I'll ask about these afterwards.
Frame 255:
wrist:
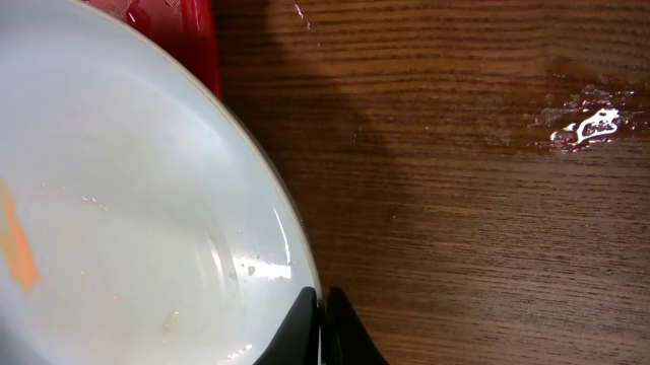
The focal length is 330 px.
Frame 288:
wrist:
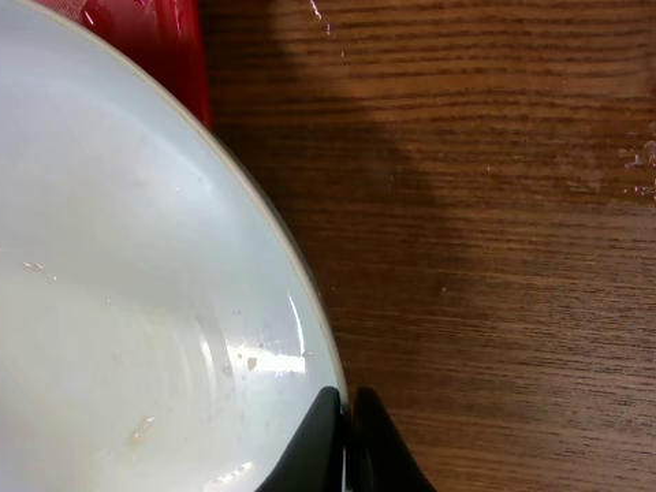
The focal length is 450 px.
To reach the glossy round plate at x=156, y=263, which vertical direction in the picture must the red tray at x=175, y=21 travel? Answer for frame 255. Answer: down
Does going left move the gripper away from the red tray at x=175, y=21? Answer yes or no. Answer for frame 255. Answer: no
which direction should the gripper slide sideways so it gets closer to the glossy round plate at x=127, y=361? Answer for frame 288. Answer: left
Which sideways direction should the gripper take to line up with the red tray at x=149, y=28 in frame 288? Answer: left
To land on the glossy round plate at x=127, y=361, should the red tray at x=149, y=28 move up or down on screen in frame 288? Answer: down
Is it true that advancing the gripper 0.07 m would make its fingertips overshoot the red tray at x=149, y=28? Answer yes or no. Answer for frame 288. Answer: yes
